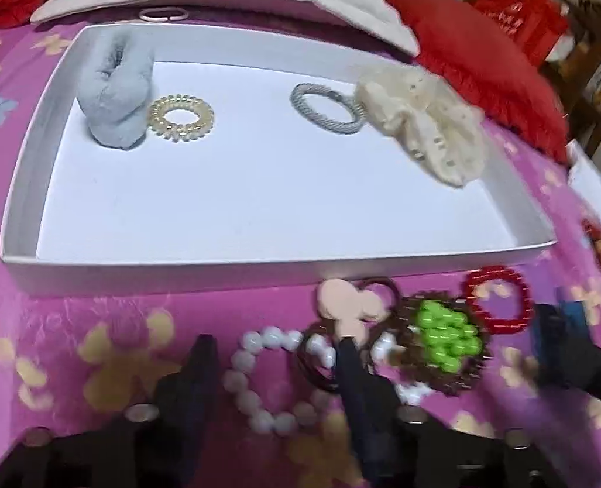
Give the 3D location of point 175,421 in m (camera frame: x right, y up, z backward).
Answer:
(-0.029, -0.041, -0.073)

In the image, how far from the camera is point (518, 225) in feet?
0.853

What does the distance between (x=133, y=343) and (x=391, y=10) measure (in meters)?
0.459

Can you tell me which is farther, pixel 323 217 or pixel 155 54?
pixel 155 54

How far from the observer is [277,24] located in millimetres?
363

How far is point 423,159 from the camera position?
262 mm

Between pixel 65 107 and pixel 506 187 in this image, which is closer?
pixel 65 107

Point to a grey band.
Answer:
(326, 109)

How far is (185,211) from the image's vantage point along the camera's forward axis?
0.576ft

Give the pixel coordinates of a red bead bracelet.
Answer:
(499, 301)

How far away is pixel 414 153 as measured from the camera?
0.876ft

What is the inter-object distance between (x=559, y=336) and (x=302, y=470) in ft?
0.655

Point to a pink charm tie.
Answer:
[347, 309]

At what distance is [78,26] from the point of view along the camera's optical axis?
253 millimetres

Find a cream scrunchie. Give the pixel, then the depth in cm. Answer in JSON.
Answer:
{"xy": [426, 125], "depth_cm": 25.5}

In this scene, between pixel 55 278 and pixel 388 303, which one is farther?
pixel 388 303

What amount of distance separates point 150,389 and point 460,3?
2.195ft

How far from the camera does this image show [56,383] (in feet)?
0.361

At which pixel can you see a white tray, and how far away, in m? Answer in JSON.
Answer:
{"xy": [186, 263], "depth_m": 0.127}

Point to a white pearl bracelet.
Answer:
[241,382]

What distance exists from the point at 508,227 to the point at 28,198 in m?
0.331

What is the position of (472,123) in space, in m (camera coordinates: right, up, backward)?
(0.147, 0.103, -0.270)

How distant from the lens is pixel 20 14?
0.235 m
